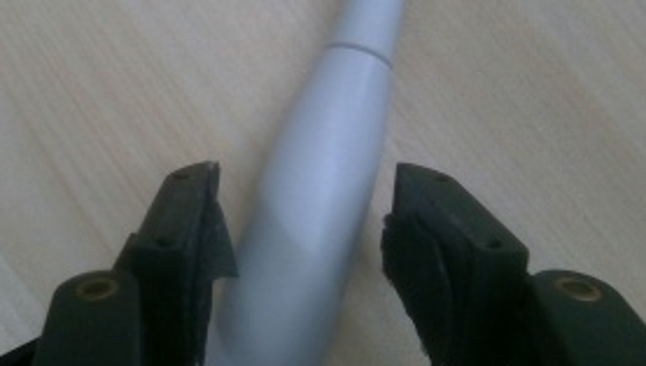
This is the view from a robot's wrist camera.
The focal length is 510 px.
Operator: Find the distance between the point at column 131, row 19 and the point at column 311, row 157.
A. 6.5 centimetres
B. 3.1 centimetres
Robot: A
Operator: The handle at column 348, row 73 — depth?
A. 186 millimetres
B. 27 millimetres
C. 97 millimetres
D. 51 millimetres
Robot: C
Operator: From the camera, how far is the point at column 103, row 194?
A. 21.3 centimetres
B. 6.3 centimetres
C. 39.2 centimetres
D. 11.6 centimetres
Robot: D
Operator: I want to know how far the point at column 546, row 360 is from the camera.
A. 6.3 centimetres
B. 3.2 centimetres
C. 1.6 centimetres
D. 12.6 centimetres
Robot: A
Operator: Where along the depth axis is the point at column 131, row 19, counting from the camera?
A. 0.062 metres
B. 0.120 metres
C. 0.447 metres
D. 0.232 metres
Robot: B
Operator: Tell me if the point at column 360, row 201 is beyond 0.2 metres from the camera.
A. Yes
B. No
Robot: B
